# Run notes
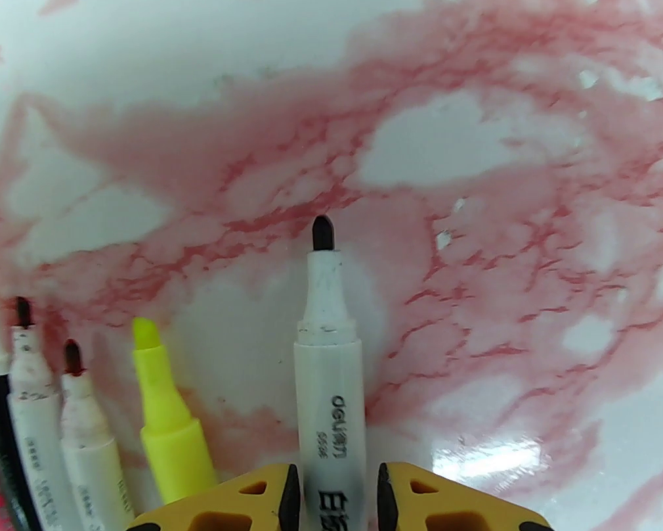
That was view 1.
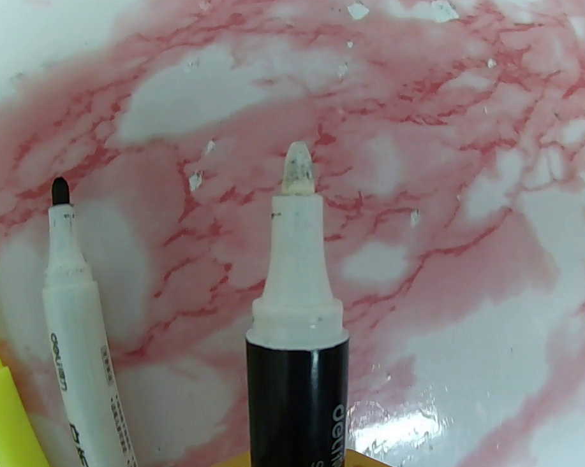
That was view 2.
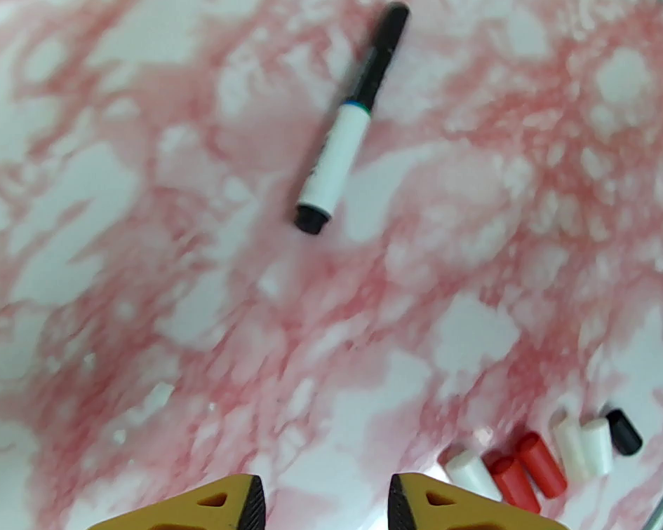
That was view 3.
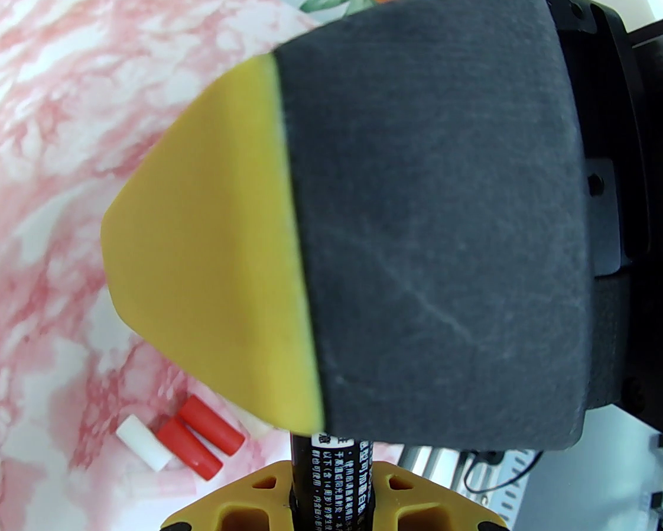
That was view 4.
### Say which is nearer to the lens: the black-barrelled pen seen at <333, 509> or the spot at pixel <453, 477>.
the black-barrelled pen seen at <333, 509>

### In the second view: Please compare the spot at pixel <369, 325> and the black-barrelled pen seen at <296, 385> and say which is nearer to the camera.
the black-barrelled pen seen at <296, 385>

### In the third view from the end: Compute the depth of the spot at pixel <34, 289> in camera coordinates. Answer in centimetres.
9.9 centimeters

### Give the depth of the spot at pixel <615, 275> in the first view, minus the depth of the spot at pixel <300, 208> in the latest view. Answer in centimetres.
7.2 centimeters

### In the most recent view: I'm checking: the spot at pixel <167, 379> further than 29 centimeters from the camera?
no

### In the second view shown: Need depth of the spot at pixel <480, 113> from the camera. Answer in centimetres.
11.8 centimeters

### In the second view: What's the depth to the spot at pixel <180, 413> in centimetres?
10.2 centimeters

